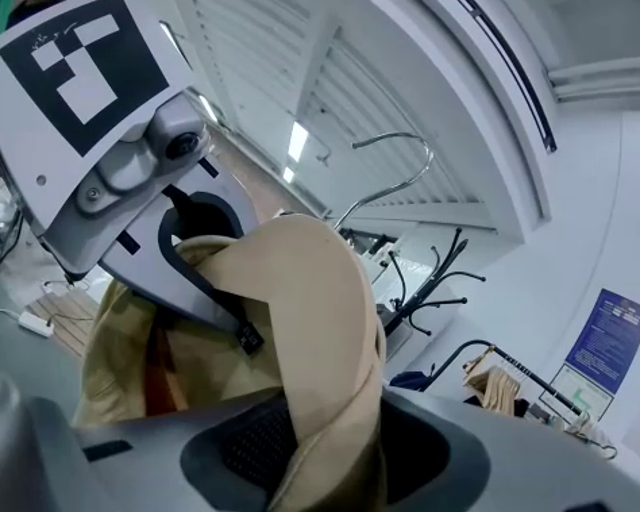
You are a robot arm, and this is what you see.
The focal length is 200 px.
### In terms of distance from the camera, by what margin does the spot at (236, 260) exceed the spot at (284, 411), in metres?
0.048 metres

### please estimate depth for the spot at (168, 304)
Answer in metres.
0.094 metres

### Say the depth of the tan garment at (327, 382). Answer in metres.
0.073 metres

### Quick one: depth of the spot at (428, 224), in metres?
2.123 metres

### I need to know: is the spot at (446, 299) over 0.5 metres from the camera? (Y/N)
Y

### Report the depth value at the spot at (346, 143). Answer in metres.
2.463 metres

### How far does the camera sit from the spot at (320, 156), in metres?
2.551 metres

